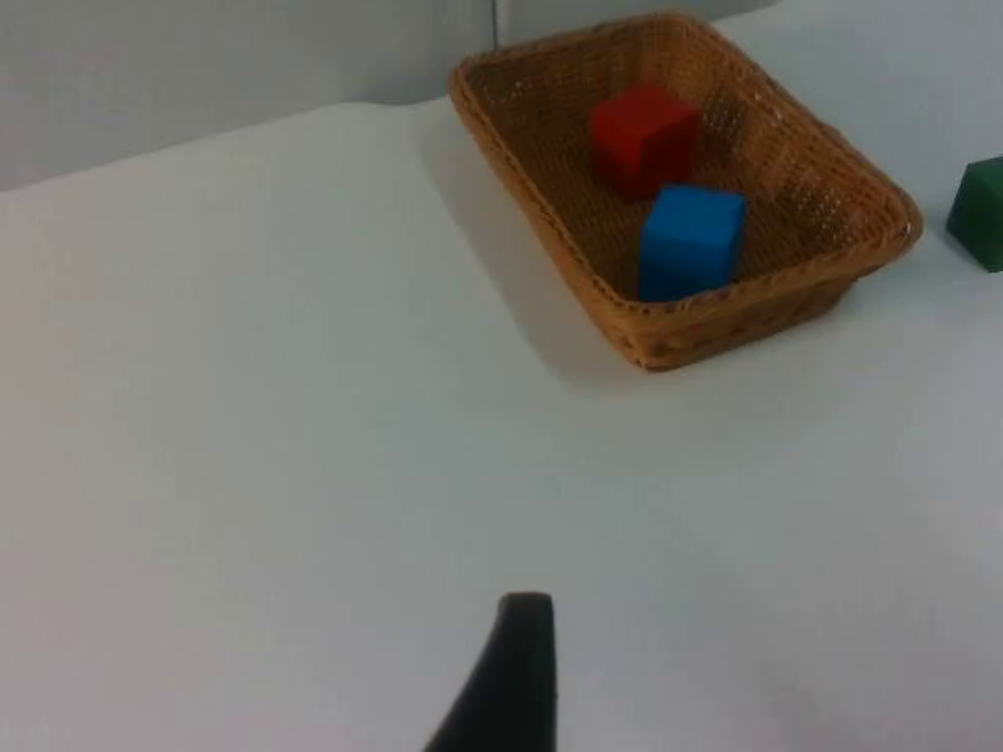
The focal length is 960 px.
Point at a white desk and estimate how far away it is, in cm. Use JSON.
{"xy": [281, 406], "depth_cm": 54.4}
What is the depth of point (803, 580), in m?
0.46
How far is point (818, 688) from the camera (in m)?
0.42
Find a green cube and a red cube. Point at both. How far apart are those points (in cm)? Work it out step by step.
Green cube: pixel (978, 213), depth ≈ 58.9 cm
Red cube: pixel (644, 137), depth ≈ 60.2 cm
Offset across the image ≈ 20.7 cm
Depth offset = 60.2 − 58.9 = 1.3 cm
Distance = √(offset across the image² + depth offset²) = √(20.7² + 1.3²) = 20.7 cm
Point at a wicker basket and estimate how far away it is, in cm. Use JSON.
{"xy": [815, 274], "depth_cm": 50.4}
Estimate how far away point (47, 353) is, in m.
0.58
